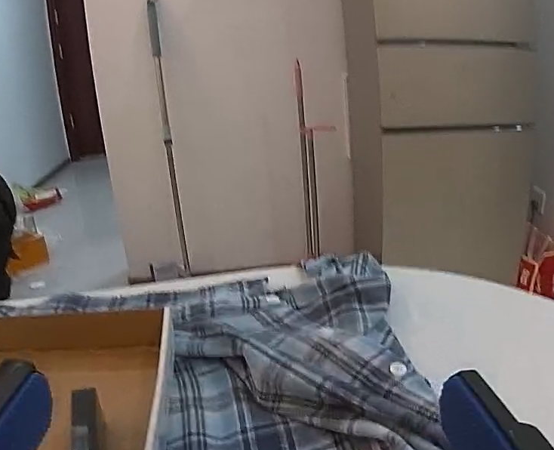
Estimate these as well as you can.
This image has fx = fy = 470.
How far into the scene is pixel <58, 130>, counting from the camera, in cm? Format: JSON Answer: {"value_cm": 402.6}
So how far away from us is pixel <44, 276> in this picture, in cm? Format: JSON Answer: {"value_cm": 210.8}
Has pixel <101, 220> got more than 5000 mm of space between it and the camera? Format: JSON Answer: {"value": false}
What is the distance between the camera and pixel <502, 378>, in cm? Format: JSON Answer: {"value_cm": 32.6}
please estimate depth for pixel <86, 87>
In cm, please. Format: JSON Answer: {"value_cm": 403.7}
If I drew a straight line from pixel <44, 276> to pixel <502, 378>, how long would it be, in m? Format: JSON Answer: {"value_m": 2.233}
